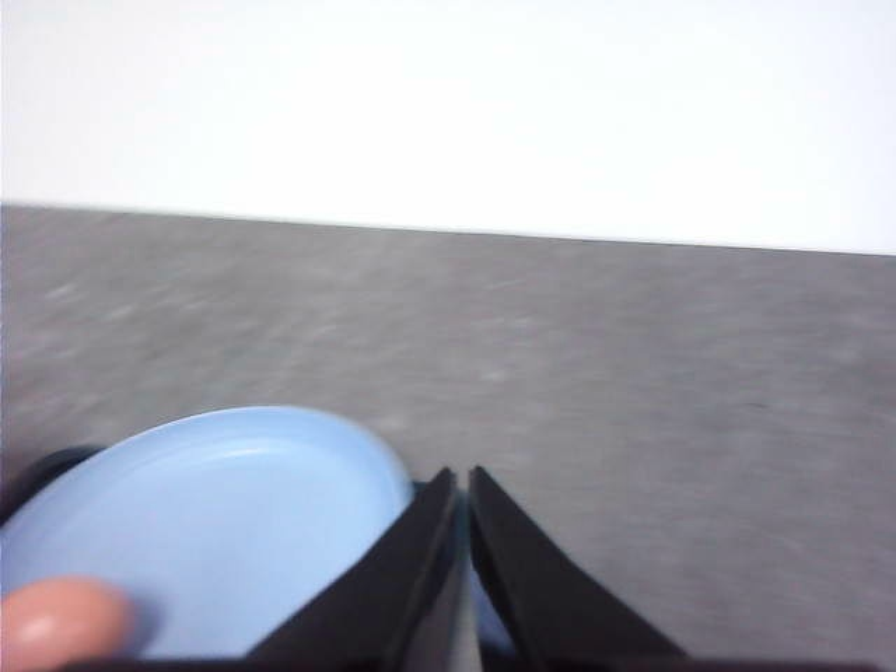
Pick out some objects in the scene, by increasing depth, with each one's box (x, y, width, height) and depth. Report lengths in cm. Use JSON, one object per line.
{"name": "orange round object", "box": [0, 577, 134, 95], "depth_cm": 25.0}
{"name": "light blue plate", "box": [1, 407, 411, 251], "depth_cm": 33.6}

